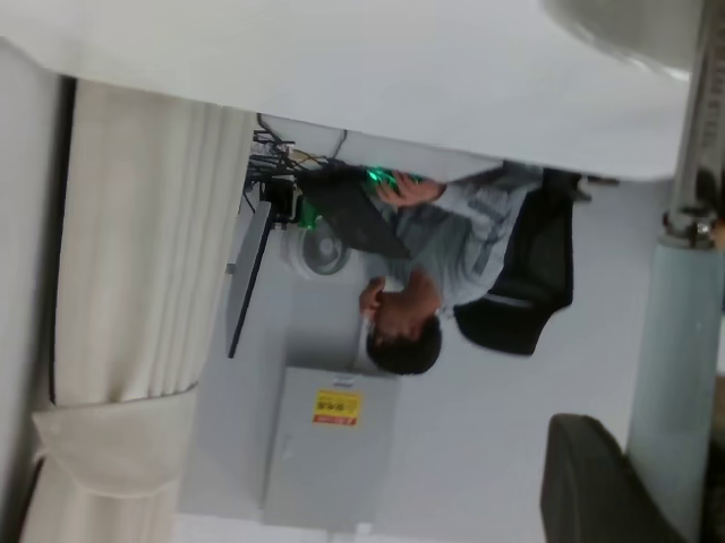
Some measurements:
Given 8m, is point 280,342 nearer the camera than that? Format: JSON
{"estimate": true}
From the viewpoint of this shot, is point 265,522 under 8m away? Format: JSON
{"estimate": true}
which is nearer, point 27,208 or point 304,411
Format: JSON
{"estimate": "point 27,208"}
